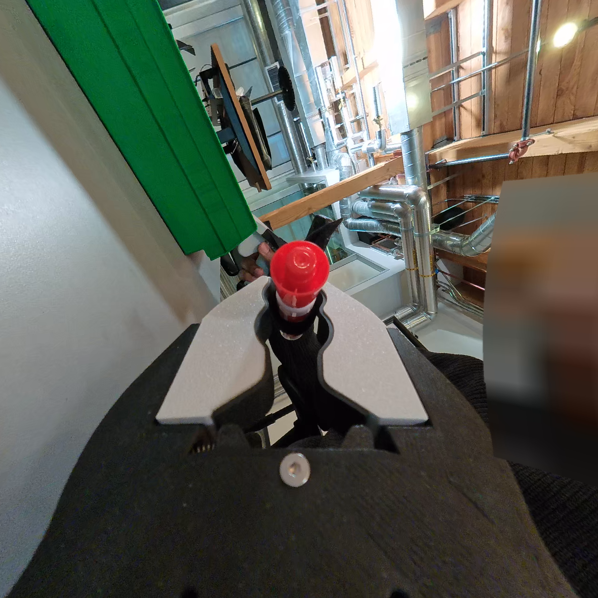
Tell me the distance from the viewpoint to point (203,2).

approx. 489.2 cm

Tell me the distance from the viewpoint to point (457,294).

approx. 319.8 cm

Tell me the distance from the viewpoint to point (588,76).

approx. 179.2 cm

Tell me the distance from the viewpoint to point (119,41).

approx. 23.4 cm

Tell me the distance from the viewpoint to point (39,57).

approx. 19.4 cm

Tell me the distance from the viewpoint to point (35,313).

approx. 9.5 cm

